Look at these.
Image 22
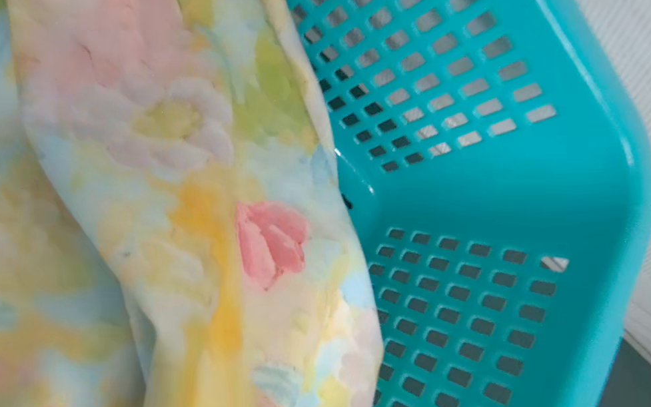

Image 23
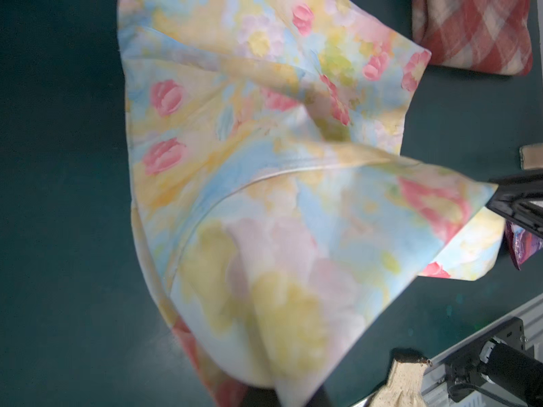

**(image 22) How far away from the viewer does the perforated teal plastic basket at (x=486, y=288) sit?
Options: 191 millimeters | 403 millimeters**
191 millimeters

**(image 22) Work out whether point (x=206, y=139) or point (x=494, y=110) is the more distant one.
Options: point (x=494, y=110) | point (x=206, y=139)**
point (x=494, y=110)

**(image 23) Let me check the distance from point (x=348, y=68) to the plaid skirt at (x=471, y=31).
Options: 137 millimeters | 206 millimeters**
206 millimeters

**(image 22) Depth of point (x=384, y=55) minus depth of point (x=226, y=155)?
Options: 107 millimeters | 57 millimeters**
57 millimeters

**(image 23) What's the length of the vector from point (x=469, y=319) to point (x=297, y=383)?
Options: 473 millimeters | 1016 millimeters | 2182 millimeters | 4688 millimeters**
473 millimeters

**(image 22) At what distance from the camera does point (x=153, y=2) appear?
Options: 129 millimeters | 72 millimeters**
129 millimeters

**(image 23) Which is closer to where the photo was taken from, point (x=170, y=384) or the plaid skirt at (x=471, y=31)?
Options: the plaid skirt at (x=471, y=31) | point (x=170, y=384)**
point (x=170, y=384)

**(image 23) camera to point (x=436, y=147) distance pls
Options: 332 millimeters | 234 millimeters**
332 millimeters

